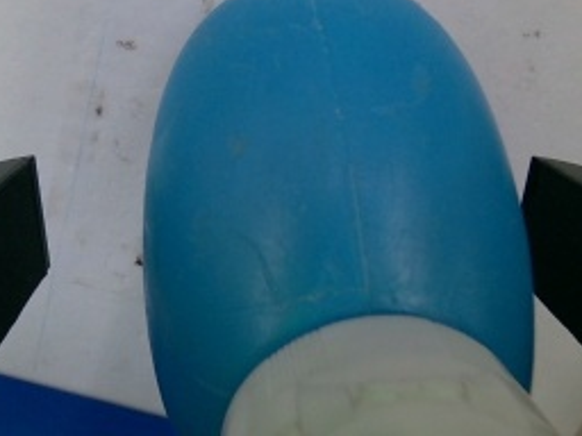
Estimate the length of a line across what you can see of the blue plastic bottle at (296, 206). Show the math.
True size ≈ 4.3 cm
Opposite edges: (146, 206), (517, 206)
Apparent size = 517 - 146 = 371 px
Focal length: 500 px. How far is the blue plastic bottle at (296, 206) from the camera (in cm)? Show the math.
Depth = focal length × true size / apparent size = 500 × 4.3 / 371 = 5.8 cm
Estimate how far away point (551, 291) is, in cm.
8.8
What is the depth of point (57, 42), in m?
0.21
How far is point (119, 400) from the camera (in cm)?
26.4
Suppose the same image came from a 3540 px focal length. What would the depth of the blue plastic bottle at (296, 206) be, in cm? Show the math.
Depth = focal length × true size / apparent size = 3540 × 4.3 / 371 = 41.0 cm
